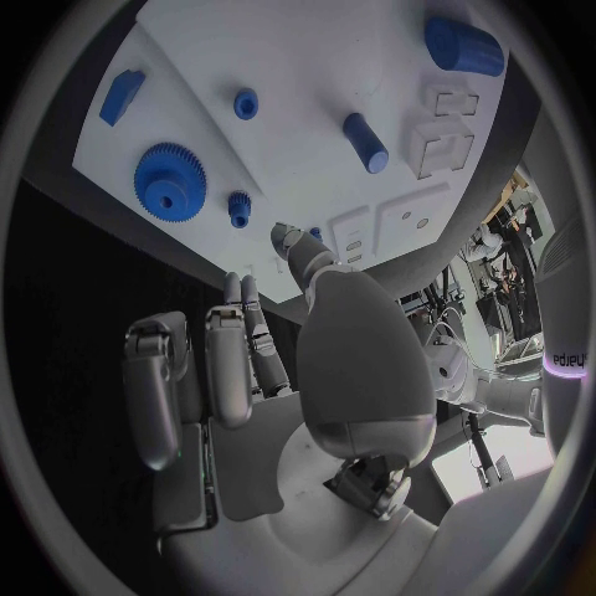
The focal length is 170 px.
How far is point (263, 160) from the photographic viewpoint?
0.100 meters

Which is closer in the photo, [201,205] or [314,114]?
[314,114]

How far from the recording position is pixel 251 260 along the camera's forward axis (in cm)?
22.4

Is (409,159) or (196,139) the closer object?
(196,139)

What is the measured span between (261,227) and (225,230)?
0.039 metres

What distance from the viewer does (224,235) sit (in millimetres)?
172

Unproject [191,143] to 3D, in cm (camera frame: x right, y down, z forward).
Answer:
(-7.1, -8.7, 8.6)

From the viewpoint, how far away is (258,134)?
0.083 m

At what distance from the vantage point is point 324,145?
9.8 cm

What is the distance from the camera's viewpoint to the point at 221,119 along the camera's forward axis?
0.070 m

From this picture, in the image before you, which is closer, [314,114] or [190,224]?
[314,114]

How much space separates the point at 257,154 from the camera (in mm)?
95

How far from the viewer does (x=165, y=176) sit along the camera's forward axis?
0.085 metres

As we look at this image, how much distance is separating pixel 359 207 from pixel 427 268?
426mm

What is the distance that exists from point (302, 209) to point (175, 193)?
0.382 feet

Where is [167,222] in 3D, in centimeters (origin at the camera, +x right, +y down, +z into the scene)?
(-12.5, -6.0, 13.3)

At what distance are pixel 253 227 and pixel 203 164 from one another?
0.080 metres

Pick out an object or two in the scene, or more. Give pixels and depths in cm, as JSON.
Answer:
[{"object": "small blue gear", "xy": [237, 207], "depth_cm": 13.1}]
